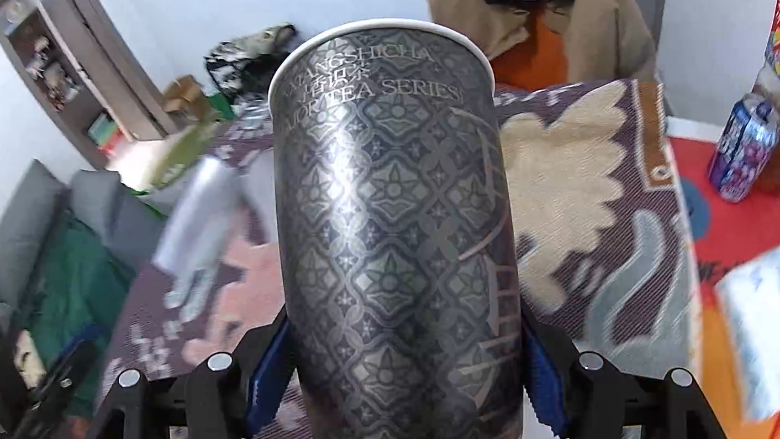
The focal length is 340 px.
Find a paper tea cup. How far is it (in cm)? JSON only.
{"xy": [399, 264], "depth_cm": 7.9}
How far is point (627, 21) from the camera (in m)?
0.486
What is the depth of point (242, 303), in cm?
33.6
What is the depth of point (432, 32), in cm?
9.7
